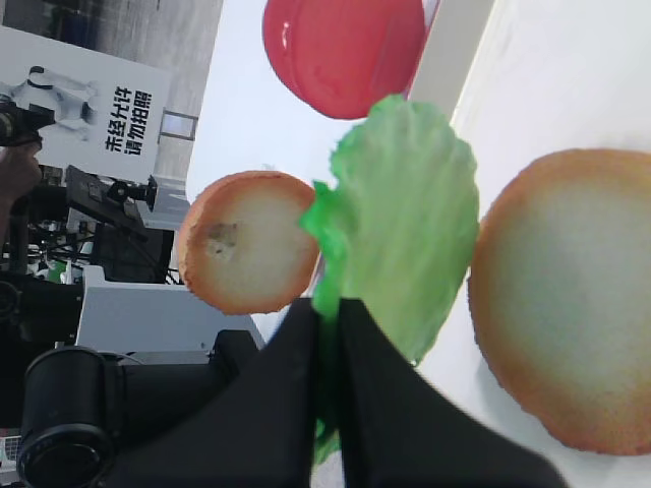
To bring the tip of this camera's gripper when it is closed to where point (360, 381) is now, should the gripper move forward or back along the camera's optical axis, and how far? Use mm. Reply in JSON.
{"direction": "back", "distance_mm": 42}

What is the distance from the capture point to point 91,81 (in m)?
2.517

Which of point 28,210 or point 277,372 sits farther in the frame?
point 28,210

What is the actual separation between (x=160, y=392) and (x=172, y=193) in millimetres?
844

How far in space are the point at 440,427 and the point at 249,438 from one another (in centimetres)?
2.5

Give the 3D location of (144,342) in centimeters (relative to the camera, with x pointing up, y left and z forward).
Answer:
(-20.7, 33.4, 90.8)

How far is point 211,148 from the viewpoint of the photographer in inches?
24.14

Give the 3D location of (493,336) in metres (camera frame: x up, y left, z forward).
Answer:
(-0.042, -0.064, 0.193)

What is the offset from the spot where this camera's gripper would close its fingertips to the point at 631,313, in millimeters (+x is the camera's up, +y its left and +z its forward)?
(-1, -91, 28)

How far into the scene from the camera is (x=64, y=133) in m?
2.535

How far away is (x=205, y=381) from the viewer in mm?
437

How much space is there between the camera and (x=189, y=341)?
0.952 m

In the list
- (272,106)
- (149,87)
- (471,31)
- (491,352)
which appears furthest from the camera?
(149,87)

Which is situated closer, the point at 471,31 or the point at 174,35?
the point at 471,31

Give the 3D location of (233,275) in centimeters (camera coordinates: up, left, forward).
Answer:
(-2.9, 5.8, 30.3)

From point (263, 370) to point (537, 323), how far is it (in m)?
0.127

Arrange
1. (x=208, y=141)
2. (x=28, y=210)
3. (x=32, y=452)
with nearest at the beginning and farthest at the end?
(x=32, y=452) < (x=208, y=141) < (x=28, y=210)

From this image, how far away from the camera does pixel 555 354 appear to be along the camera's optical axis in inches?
6.70

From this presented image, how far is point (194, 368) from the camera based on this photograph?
1.477ft

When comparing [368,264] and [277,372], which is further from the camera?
[368,264]

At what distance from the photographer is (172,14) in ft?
16.618

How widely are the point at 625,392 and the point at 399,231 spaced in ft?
0.281

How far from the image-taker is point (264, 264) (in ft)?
1.019

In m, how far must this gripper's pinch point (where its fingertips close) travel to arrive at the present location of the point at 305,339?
0.028

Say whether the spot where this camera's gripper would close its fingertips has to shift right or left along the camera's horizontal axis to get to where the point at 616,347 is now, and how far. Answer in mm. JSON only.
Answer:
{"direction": "right", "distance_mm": 89}

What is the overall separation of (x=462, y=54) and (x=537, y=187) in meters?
0.091

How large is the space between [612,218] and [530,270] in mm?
34
